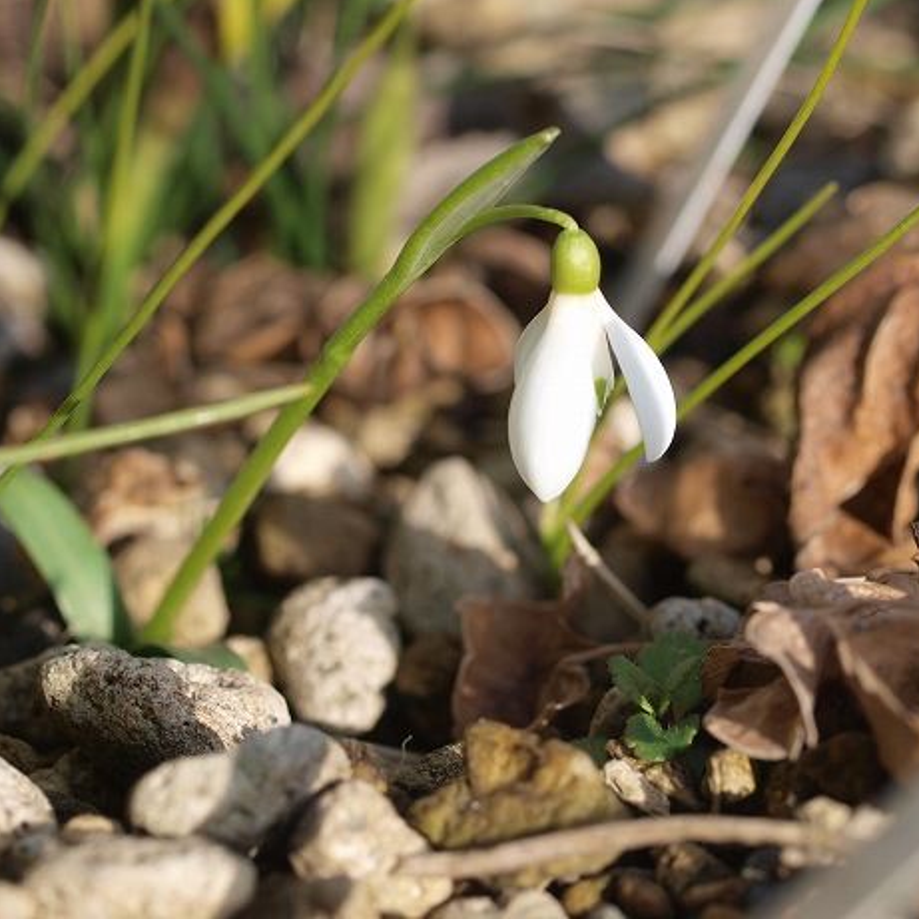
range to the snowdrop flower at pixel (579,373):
21.5 centimeters
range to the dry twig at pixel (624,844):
20.0 centimeters
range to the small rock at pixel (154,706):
22.5 centimeters
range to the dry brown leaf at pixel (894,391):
26.9 centimeters
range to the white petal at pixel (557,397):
21.4 centimeters
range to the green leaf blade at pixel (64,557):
26.1 centimeters
